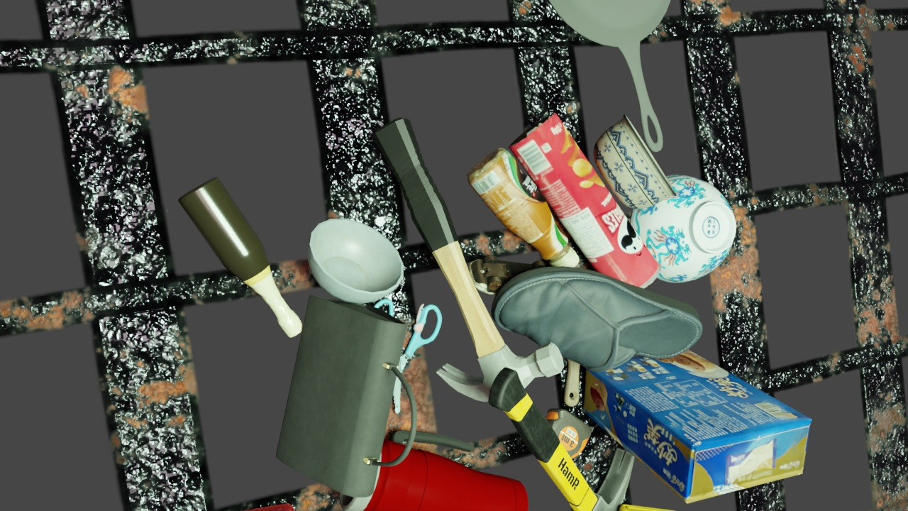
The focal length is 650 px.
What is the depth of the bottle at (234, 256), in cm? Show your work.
Edges: (196, 187), (299, 334)
Real size: about 18.7 cm
Apparent size = sqrt((299 - 196)^2 + (334 - 187)^2) = 179 px
Depth = focal length * real size / apparent size = 650 * 18.7 / 179 = 67.9 cm
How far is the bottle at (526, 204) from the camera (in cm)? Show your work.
Edges: (490, 152), (576, 267)
Real size: about 16.9 cm
Apparent size = sqrt((576 - 490)^2 + (267 - 152)^2) = 144 px
Depth = focal length * real size / apparent size = 650 * 16.9 / 144 = 76.3 cm
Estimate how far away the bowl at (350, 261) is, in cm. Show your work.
Edges: (308, 261), (402, 261)
Real size: about 10.1 cm
Apparent size = 402 - 308 = 94 px
Depth = focal length * real size / apparent size = 650 * 10.1 / 94 = 69.8 cm
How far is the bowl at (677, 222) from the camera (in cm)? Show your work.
Edges: (667, 176), (715, 268)
Real size: about 13.3 cm
Apparent size = sqrt((715 - 667)^2 + (268 - 176)^2) = 104 px
Depth = focal length * real size / apparent size = 650 * 13.3 / 104 = 83.1 cm
